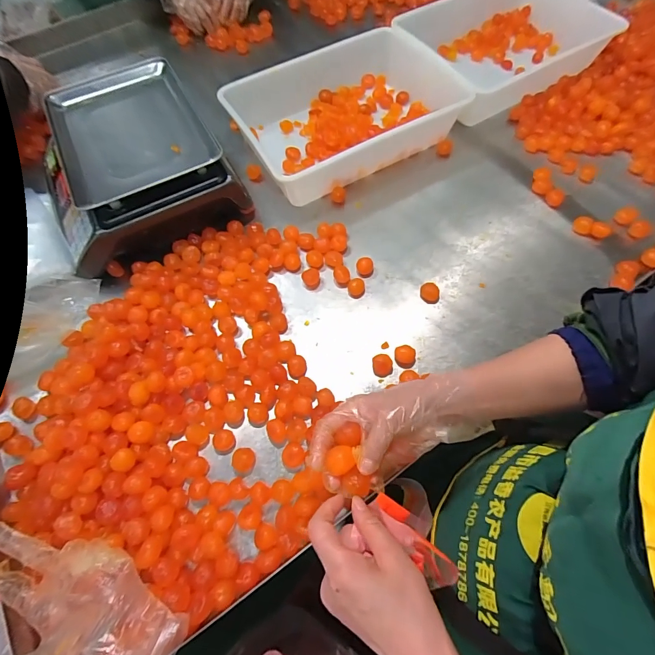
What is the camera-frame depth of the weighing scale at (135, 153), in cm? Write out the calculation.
Edges: (94, 77), (161, 254)
Real size parallel to the image plane ≈ 34.8 cm
Size in pixels = √((161 − 94)² + (254 − 77)²) = 189 px
Focal length ≈ 360 px
Distance from the camera = focal length × real size ÷ size in pixels = 360 × 34.8 ÷ 189 = 66.3 cm
